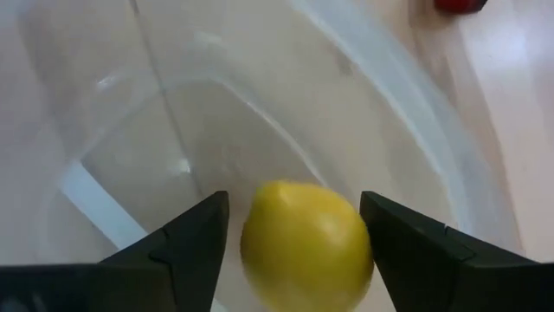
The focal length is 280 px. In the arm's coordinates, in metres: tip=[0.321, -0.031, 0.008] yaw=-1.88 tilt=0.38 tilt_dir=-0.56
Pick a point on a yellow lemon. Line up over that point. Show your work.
Yellow lemon: at (308, 243)
Going straight down, the gripper lands at: (303, 203)
Gap right in the picture ≈ -0.004 m
Gap up in the picture ≈ -0.008 m
Picture right, in the arm's axes = (cos(yaw), sin(yaw)) = (cos(-1.88), sin(-1.88)) = (-0.304, -0.953)
Picture up, in the arm's axes = (-sin(yaw), cos(yaw)) = (0.953, -0.304)
Move = gap right · picture right + gap up · picture up = -0.004 · (-0.304, -0.953) + (-0.008) · (0.953, -0.304) = (-0.006, 0.006) m
New position = tip + move = (0.321, -0.031) + (-0.006, 0.006) = (0.315, -0.025) m
Distance to move = √((-0.006)² + 0.006²) = 0.008 m
Lined up before moving (within 0.02 m)? 0.008 < 0.02, so yes
